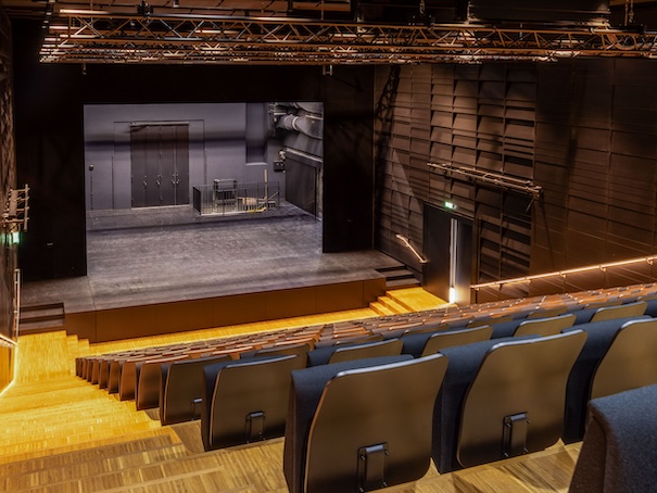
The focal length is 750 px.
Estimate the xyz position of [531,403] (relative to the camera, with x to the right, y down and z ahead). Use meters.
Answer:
(0.84, 0.65, 3.15)

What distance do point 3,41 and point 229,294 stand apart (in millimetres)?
6639

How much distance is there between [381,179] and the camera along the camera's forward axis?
20.2 metres

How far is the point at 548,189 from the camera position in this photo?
14.0 meters

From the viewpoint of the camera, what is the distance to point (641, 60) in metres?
11.9

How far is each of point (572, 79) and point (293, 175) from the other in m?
13.4

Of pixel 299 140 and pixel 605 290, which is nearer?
pixel 605 290

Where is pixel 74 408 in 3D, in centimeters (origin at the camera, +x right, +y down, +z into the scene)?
(-277, 177, 817)

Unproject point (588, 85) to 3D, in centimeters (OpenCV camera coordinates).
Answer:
(443, -275, 1301)

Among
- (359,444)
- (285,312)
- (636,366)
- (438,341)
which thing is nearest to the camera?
(359,444)

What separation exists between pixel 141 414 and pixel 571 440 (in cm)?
432

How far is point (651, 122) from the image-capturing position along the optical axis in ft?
38.3

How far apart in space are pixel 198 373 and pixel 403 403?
2.89m

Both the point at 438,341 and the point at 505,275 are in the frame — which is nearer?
the point at 438,341

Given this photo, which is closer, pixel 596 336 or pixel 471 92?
pixel 596 336

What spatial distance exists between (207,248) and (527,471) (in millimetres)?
17598

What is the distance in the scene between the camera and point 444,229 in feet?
57.3

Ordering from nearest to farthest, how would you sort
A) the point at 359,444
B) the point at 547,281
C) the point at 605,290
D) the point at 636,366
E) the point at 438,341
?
1. the point at 359,444
2. the point at 636,366
3. the point at 438,341
4. the point at 605,290
5. the point at 547,281

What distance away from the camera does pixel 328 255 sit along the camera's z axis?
19.6m

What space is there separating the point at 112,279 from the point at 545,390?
49.8 feet

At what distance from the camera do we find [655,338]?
133 inches

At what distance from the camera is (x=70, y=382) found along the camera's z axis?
10.8 meters

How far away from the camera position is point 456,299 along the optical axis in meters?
17.3
